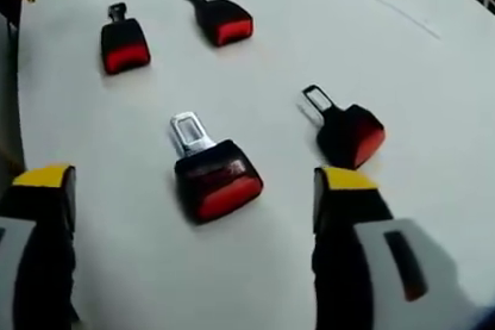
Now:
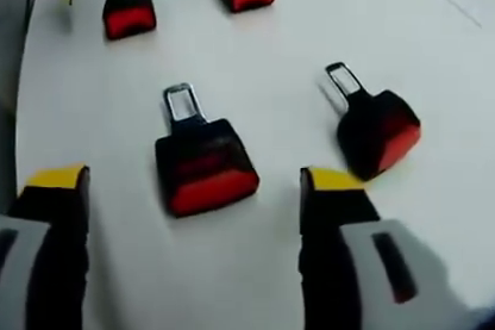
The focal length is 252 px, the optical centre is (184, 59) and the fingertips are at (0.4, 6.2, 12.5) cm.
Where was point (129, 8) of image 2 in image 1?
[124, 46]
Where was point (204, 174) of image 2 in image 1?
[219, 185]
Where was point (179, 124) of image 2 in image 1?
[189, 147]
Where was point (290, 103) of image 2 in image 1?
[274, 121]
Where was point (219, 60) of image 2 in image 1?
[210, 89]
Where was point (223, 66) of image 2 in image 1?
[214, 94]
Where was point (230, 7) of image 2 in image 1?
[214, 42]
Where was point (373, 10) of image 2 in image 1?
[338, 35]
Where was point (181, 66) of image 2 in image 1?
[177, 95]
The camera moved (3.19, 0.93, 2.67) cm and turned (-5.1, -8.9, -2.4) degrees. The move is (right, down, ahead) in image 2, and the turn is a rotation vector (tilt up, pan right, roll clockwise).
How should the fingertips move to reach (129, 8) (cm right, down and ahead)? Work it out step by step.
In image 1: (124, 46)
Lens distortion: small
Without the rotation = (124, 46) rotated by (5.1, 8.9, 2.4) degrees = (165, 22)
Shift in x = 165 - 129 = 36 px
Pixels from centre = 165 - 184 = -19 px
Depth = (focal length × move right - pixels from centre × move ahead) / shift = (252 × 3.19 - (-19) × 2.67) / 36 = (803.88 - (-50.73)) / 36 = 854.61 / 36 = 23.7 cm
Right of the camera ≈ -5.4 cm
Down from the camera ≈ -4.9 cm
Offset = (right, down, depth) - fingertips = (-5.4, -4.9, 23.7) - (0.4, 6.2, 12.5) = (-5.8, -11.1, 11.2) cm
Is that point where the fingertips would close? no
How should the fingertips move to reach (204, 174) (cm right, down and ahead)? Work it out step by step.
In image 1: (219, 185)
Lens distortion: noticeable, but triangulation still works here
Without the rotation = (219, 185) rotated by (5.1, 8.9, 2.4) degrees = (253, 164)
Shift in x = 253 - 204 = 49 px
Pixels from centre = 253 - 184 = 69 px
Depth = (focal length × move right - pixels from centre × move ahead) / shift = (252 × 3.19 - 69 × 2.67) / 49 = (803.88 - 184.23) / 49 = 619.65 / 49 = 12.6 cm
Right of the camera ≈ 1.1 cm
Down from the camera ≈ 6.3 cm
Offset = (right, down, depth) - fingertips = (1.1, 6.3, 12.6) - (0.4, 6.2, 12.5) = (0.7, 0.1, 0.1) cm
Is that point where the fingertips would close? yes
